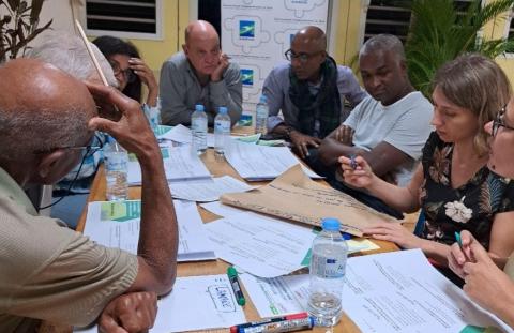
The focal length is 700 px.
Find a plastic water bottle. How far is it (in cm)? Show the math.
Pixel: (327, 274)
Endpoints: (323, 326), (331, 218)
Size in the image = √((331 - 323)² + (326 - 218)²) = 108 px
Actual size ≈ 20.0 cm
Distance = focal length × actual size / size in the image = 700 × 20.0 / 108 = 129.6 cm
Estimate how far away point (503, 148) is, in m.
1.434
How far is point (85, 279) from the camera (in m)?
1.131
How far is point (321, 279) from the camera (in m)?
1.309
